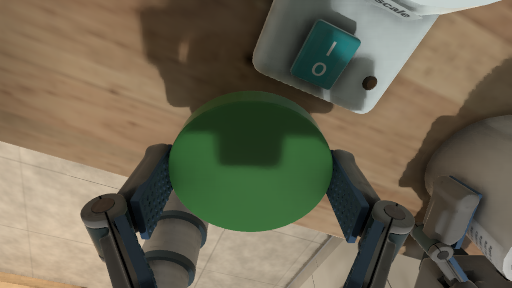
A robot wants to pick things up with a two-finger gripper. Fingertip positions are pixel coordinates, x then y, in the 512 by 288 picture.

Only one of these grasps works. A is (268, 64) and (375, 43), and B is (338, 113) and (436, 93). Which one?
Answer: A

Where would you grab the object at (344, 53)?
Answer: [[279, 36], [360, 72]]

